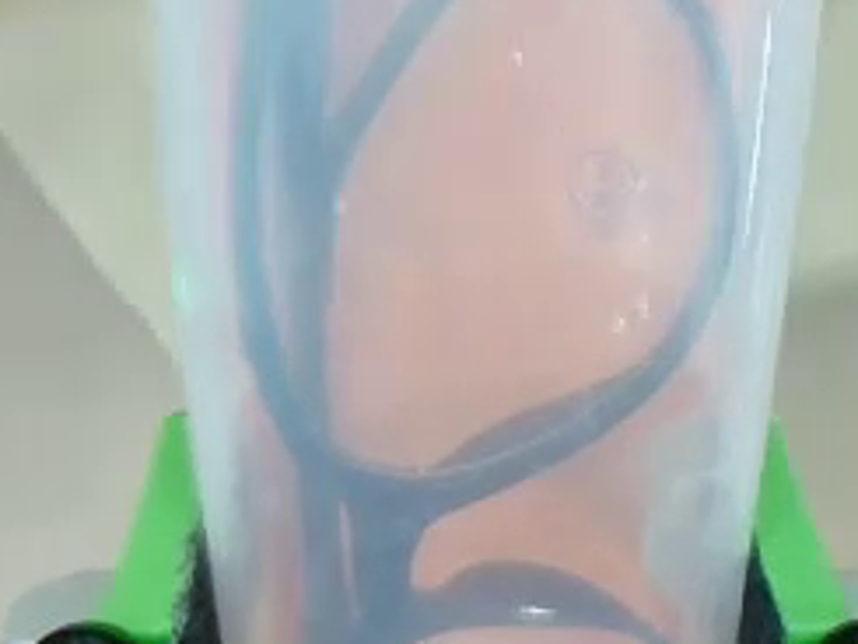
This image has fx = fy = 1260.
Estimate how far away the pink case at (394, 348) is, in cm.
12.3
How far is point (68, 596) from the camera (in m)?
0.113
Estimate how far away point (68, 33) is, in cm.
21.8
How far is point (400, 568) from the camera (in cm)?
12.3
